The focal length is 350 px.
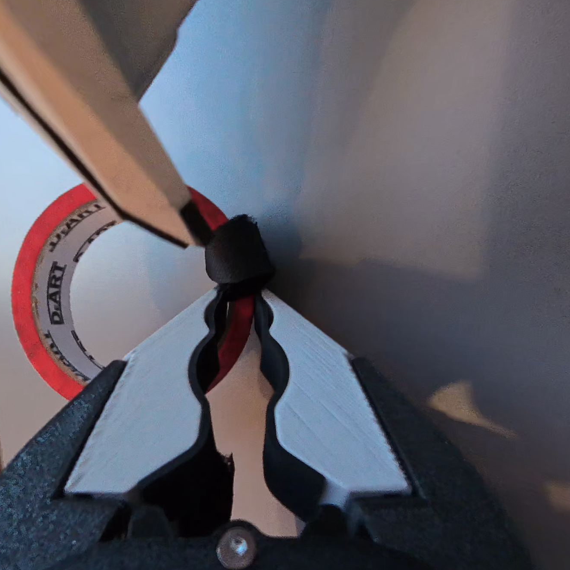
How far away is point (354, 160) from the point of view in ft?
0.459

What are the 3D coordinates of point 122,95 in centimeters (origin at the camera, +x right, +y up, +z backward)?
(-3.8, 4.2, -8.0)

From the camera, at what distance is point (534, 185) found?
0.115m

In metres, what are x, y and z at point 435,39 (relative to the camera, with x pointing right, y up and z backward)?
(0.046, 0.077, -0.129)

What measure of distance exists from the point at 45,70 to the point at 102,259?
17.1 cm

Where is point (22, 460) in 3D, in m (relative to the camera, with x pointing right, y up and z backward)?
(-0.052, -0.035, -0.058)

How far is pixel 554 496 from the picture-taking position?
10.8 cm

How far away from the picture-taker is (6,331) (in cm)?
29.8

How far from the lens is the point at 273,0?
0.518ft

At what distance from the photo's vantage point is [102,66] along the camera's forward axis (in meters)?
0.075

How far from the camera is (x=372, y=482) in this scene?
0.063 meters

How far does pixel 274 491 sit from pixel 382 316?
7.8 cm

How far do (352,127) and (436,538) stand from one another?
0.130 metres

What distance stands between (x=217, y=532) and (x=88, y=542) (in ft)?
0.068

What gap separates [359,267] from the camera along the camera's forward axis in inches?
5.43

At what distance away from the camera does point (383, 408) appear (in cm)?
8.1
